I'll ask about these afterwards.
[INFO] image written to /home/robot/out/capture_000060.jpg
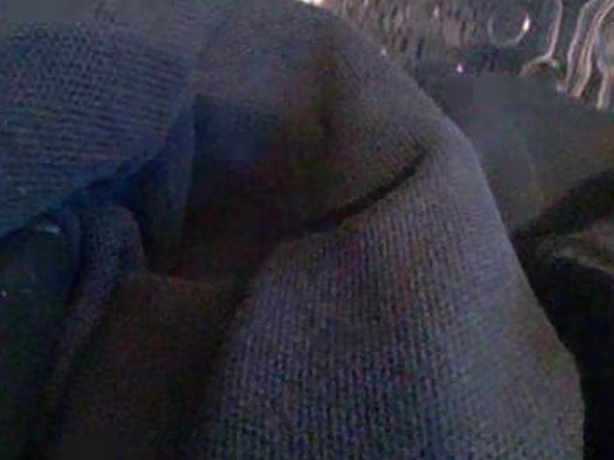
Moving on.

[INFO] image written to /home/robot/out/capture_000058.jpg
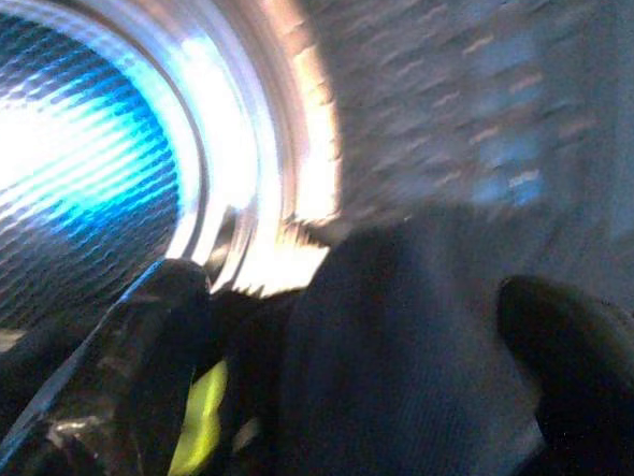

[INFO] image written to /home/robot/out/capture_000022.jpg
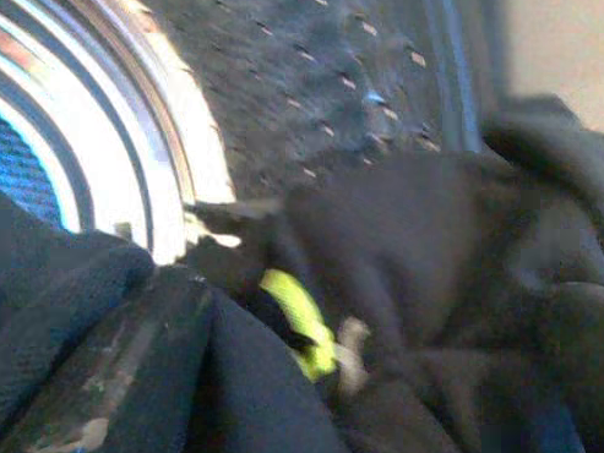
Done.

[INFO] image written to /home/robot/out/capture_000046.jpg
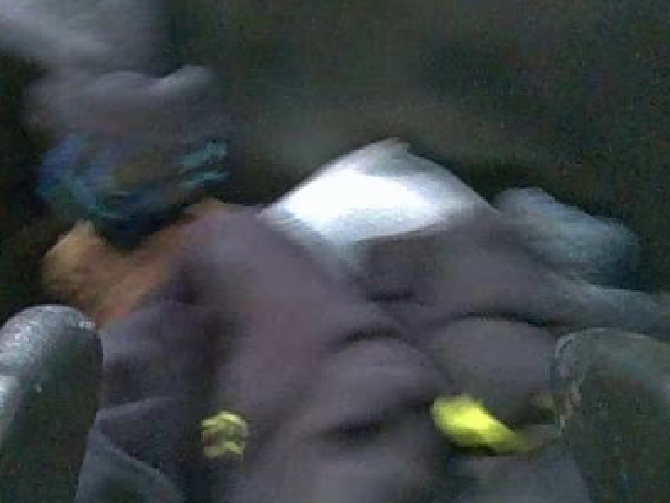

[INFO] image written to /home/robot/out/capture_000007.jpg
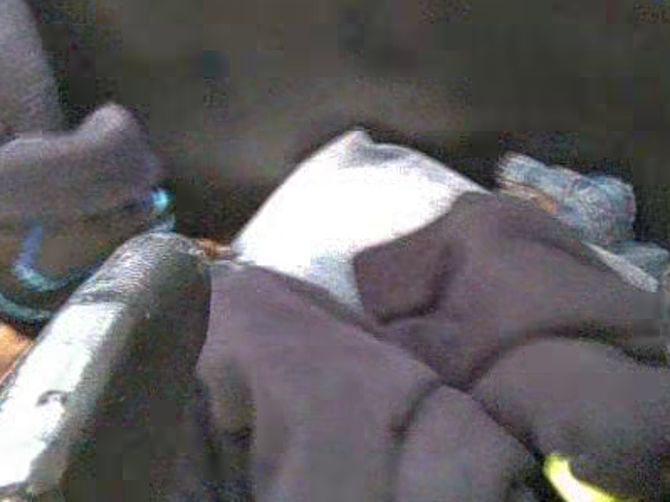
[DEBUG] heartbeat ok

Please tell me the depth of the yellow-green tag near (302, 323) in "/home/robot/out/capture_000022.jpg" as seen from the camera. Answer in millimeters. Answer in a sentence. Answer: Along the camera's viewing axis, the yellow-green tag near (302, 323) in "/home/robot/out/capture_000022.jpg" is 116 millimeters out.
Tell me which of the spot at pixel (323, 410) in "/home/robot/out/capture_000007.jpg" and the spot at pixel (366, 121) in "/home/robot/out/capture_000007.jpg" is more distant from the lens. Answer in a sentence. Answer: Of the spot at pixel (323, 410) in "/home/robot/out/capture_000007.jpg" and the spot at pixel (366, 121) in "/home/robot/out/capture_000007.jpg", the one with the larger depth is the spot at pixel (366, 121) in "/home/robot/out/capture_000007.jpg".
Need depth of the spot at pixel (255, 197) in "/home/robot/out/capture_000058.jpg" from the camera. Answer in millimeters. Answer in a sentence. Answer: The distance from the camera to the spot at pixel (255, 197) in "/home/robot/out/capture_000058.jpg" comes out to 480 millimeters.
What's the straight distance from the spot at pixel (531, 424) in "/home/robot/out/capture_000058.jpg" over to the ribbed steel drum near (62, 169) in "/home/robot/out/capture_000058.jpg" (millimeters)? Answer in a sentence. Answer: The spot at pixel (531, 424) in "/home/robot/out/capture_000058.jpg" and the ribbed steel drum near (62, 169) in "/home/robot/out/capture_000058.jpg" are 468 millimeters apart.
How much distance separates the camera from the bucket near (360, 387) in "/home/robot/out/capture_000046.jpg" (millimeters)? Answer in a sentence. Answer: The bucket near (360, 387) in "/home/robot/out/capture_000046.jpg" appears at a camera distance of 197 millimeters.
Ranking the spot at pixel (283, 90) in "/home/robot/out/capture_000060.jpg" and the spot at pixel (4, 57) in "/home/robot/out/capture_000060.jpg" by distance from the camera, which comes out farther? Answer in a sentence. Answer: Given the spot at pixel (283, 90) in "/home/robot/out/capture_000060.jpg" and the spot at pixel (4, 57) in "/home/robot/out/capture_000060.jpg", the farther one from the lens is the spot at pixel (283, 90) in "/home/robot/out/capture_000060.jpg".
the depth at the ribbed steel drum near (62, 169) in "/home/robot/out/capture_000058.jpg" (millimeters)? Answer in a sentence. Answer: The ribbed steel drum near (62, 169) in "/home/robot/out/capture_000058.jpg" appears at a camera distance of 433 millimeters.
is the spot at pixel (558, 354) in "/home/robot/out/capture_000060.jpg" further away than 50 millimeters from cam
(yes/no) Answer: Yes
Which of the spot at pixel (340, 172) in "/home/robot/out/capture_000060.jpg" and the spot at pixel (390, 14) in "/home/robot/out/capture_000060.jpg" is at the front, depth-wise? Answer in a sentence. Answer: Of the two, the spot at pixel (340, 172) in "/home/robot/out/capture_000060.jpg" and the spot at pixel (390, 14) in "/home/robot/out/capture_000060.jpg", the one nearest the camera is the spot at pixel (340, 172) in "/home/robot/out/capture_000060.jpg".
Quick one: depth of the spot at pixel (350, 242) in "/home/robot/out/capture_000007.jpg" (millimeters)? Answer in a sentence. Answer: The spot at pixel (350, 242) in "/home/robot/out/capture_000007.jpg" is at a depth of 290 millimeters.
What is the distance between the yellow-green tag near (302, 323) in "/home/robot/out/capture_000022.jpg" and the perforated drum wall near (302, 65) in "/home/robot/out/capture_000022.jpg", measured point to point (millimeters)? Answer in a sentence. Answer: The yellow-green tag near (302, 323) in "/home/robot/out/capture_000022.jpg" and the perforated drum wall near (302, 65) in "/home/robot/out/capture_000022.jpg" sit about 320 millimeters from each other.
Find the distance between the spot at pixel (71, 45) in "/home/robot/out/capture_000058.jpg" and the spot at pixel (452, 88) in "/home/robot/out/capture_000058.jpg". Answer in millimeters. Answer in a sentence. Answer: distance from the spot at pixel (71, 45) in "/home/robot/out/capture_000058.jpg" to the spot at pixel (452, 88) in "/home/robot/out/capture_000058.jpg" is roughly 354 millimeters
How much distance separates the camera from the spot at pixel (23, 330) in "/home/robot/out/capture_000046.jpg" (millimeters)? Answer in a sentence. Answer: The distance from the camera to the spot at pixel (23, 330) in "/home/robot/out/capture_000046.jpg" is 83 millimeters.
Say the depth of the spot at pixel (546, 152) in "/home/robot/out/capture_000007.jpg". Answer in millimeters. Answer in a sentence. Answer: The spot at pixel (546, 152) in "/home/robot/out/capture_000007.jpg" lies at roughly 279 millimeters from the camera.
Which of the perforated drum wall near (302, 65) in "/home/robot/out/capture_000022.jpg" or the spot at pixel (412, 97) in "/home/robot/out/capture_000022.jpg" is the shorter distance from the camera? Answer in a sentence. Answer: Between the perforated drum wall near (302, 65) in "/home/robot/out/capture_000022.jpg" and the spot at pixel (412, 97) in "/home/robot/out/capture_000022.jpg", the lens is nearest to the spot at pixel (412, 97) in "/home/robot/out/capture_000022.jpg".
